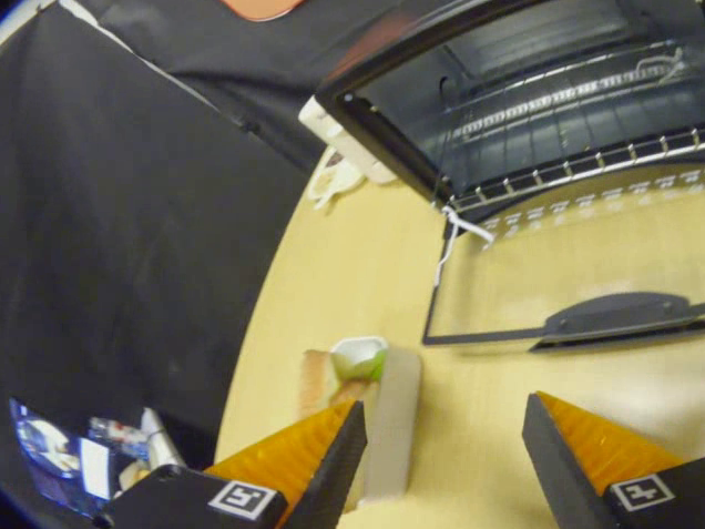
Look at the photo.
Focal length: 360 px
what is distance of the spot at [401, 145] to the camera
Roughly is fine.
Answer: 251 millimeters
Which is nearer to the camera, would you say: the light rectangular tray at [395, 423] or the spot at [419, 287]?
Answer: The light rectangular tray at [395, 423]
How far is the spot at [217, 183] from where the picture was taken? Roughly is fine.
Answer: 819 millimeters
The spot at [356, 33] is it farther from camera than the spot at [389, 390]?
Answer: Yes
How far away from the viewer does the spot at [678, 344] sit? Roughly is fine.
Answer: 135 millimeters
i need the depth for the spot at [665, 174]
Roughly is fine.
Answer: 186 millimeters
Taking depth into account, what's the distance between the spot at [217, 183] and the light rectangular tray at [395, 423]? Roughly is fine.
Answer: 780 millimeters
